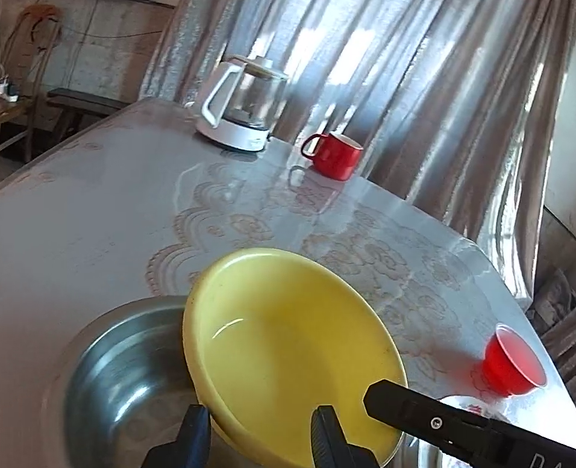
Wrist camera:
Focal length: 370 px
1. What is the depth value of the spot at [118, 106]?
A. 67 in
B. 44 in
A
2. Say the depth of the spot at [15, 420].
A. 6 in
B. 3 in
A
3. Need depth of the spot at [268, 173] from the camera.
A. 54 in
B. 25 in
B
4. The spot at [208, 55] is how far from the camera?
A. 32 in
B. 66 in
B
